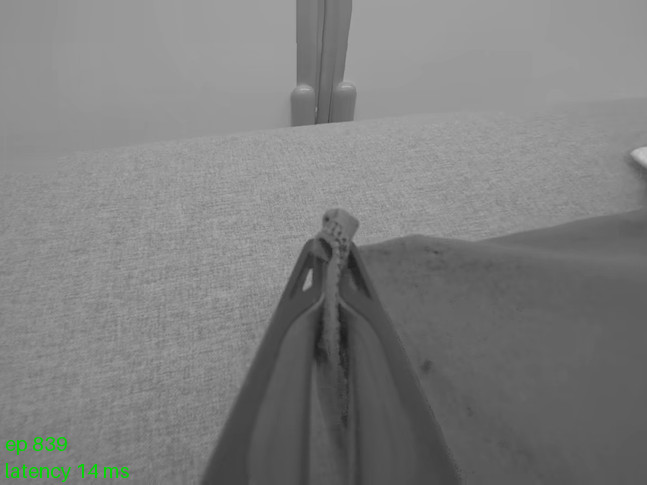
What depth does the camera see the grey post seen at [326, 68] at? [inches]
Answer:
19.6 inches
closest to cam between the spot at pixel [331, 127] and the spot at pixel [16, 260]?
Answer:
the spot at pixel [16, 260]
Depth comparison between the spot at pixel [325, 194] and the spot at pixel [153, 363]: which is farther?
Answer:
the spot at pixel [325, 194]
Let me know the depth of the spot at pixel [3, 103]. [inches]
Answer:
16.1 inches
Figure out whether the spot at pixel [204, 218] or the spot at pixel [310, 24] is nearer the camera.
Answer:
the spot at pixel [204, 218]
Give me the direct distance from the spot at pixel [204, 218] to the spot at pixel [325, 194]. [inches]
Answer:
2.8 inches
